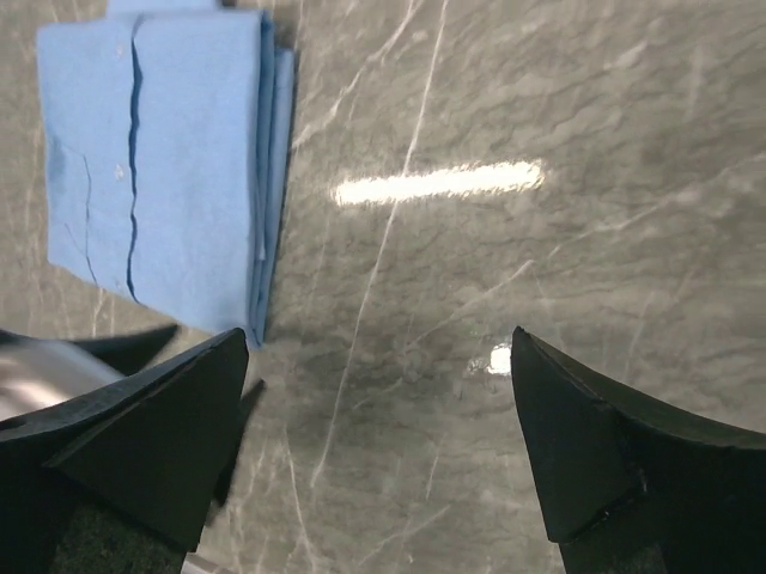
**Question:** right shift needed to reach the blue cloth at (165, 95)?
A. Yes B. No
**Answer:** B

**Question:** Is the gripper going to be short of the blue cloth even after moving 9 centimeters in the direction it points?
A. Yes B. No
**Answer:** A

